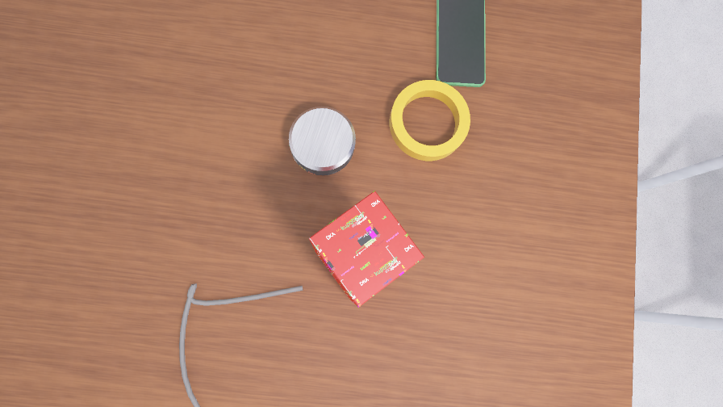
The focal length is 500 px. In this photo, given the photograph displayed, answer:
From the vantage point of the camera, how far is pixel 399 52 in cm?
69.3

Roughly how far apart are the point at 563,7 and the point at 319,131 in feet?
1.321

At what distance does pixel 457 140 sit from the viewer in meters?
0.653

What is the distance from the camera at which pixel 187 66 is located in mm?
671

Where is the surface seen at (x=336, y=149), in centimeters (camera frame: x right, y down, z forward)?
(-3.2, -6.8, 63.0)

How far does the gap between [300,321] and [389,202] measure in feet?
0.626

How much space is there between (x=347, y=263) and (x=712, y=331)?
151.5 centimetres

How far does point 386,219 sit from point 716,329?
1.088 m

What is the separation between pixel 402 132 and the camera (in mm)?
650

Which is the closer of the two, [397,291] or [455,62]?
[397,291]

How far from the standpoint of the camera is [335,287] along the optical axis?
25.10 inches

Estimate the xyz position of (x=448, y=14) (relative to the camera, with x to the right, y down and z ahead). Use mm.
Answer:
(121, -264, 698)

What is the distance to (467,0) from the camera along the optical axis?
0.703m

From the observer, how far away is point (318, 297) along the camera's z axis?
2.081 ft

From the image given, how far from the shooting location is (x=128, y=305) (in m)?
0.619

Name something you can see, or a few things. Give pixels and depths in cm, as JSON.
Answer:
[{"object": "box", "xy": [365, 249], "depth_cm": 44.8}, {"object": "can", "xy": [322, 140], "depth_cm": 63.1}]
